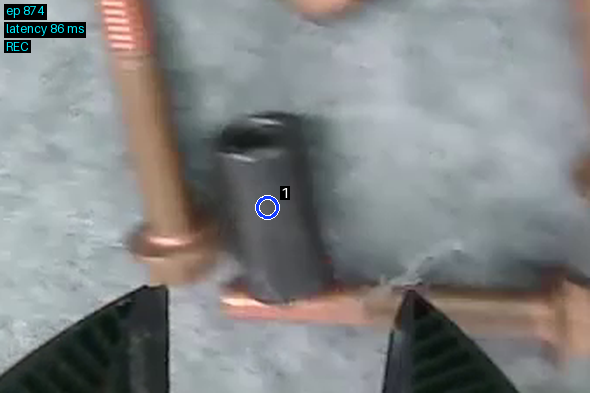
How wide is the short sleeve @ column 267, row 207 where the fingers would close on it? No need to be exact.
2 cm
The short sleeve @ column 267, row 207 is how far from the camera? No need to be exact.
15 cm
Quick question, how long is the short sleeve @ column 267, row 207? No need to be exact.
4 cm
